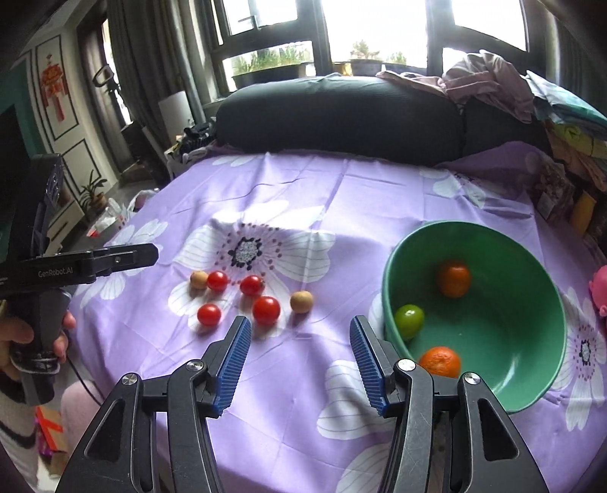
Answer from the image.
From where this photo was taken, how far away is the green fruit at (408, 321), in mm? Roughly is fine.
Answer: 199 mm
Work out how far the point at (258, 452) is from the camera's viewpoint. I need it in mm. Roughly is fine.
Answer: 138 mm
Between the green fruit at (408, 321) and the point at (258, 452), what's the distance, in mm? Roughly is fine.
Answer: 177 mm
Is the point at (397, 99) nearer than 200 mm to the camera or not?
Answer: no
Can you tell how far the point at (411, 240) is from the camera, in mm? Roughly is fine.
Answer: 212 mm
Let me know the depth of the point at (227, 360). I need it in mm. Roughly is fine.
Answer: 82 mm
